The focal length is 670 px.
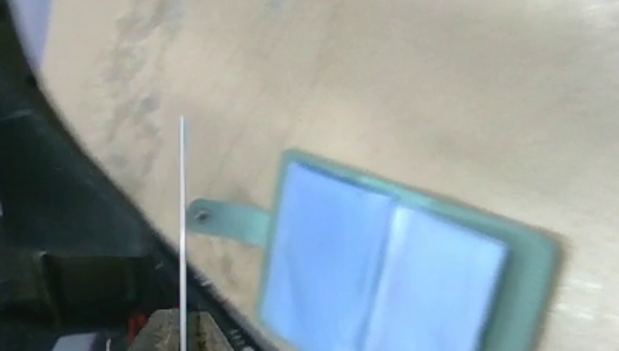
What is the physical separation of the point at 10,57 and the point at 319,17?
0.559 ft

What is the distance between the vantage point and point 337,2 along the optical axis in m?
0.350

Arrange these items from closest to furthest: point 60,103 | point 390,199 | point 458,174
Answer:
point 458,174, point 390,199, point 60,103

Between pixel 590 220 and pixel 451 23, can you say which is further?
pixel 451 23

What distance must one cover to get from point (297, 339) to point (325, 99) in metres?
0.129

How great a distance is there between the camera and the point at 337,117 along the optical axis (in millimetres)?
349

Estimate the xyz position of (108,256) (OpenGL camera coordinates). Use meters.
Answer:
(-0.069, -0.028, -0.222)

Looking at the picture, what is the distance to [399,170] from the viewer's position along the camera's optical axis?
1.049ft

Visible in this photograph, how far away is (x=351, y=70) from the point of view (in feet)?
1.123

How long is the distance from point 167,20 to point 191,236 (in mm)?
155

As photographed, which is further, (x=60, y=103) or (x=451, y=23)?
(x=60, y=103)

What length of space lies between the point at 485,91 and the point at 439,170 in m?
0.038

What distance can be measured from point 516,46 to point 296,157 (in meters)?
0.132

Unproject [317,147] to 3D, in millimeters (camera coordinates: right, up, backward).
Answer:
(3, 15, -359)

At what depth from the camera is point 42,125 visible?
22.8cm

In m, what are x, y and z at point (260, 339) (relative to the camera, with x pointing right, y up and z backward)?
(-0.029, -0.097, -0.394)

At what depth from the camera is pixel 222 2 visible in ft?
1.389

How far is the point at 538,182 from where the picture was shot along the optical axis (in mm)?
271

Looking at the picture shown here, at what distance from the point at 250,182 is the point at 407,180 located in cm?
11.5

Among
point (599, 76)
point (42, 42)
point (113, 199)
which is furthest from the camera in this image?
point (42, 42)

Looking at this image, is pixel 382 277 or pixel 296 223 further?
pixel 296 223

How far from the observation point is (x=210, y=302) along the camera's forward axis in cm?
42.9

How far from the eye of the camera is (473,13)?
29.4cm
